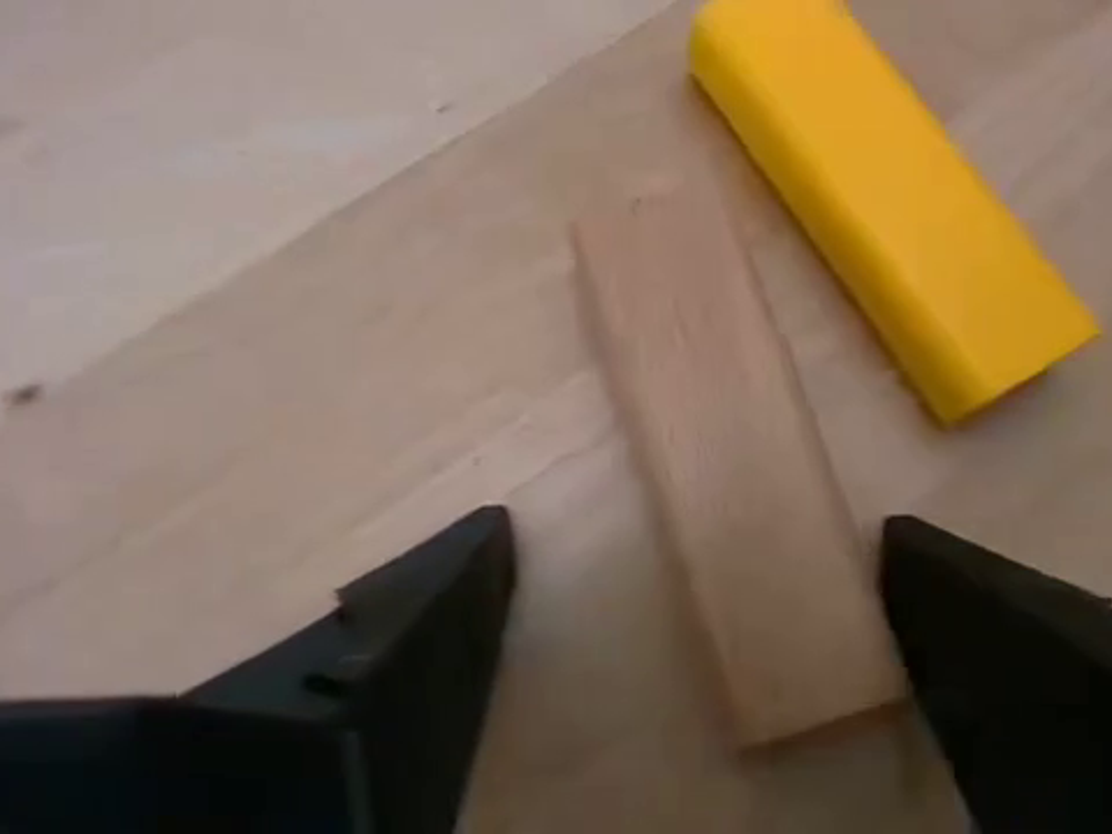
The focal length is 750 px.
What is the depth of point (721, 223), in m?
0.108
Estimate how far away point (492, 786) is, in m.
0.101
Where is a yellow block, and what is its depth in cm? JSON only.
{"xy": [957, 288], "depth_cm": 10.2}
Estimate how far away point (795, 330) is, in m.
0.117
